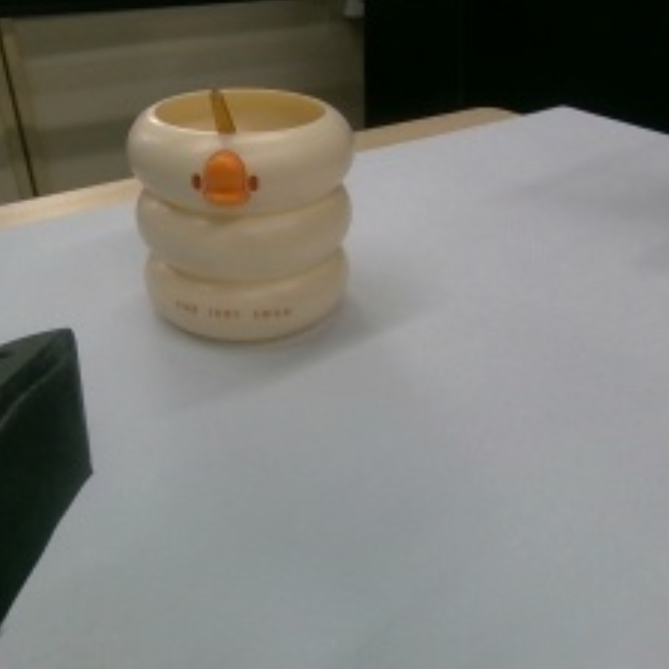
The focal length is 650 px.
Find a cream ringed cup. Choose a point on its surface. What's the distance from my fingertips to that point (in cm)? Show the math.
Where the fingertips would meet: pixel (375, 353), depth ~ 11.4 cm
Cream ringed cup: pixel (240, 225), depth ~ 27.2 cm
Ahead = object depth - fingertip depth = 27.2 - 11.4 = 15.8 cm
Right of the fingertips ~ -4.3 cm
Down from the fingertips ~ -4.3 cm
Distance = sqrt(ahead**2 + right**2 + down**2) = sqrt(15.8**2 + (-4.3)**2 + (-4.3)**2) = 16.9 cm
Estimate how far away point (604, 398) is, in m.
0.277
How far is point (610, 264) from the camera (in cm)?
38.3
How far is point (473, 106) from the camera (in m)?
1.544
